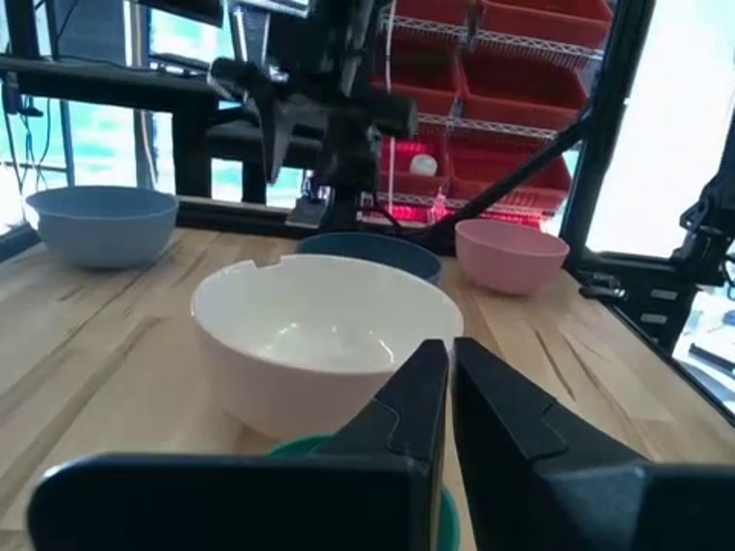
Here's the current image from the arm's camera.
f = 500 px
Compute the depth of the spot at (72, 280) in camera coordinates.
536 mm

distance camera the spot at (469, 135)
2234 mm

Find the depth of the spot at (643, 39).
684 mm

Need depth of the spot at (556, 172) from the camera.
818 mm

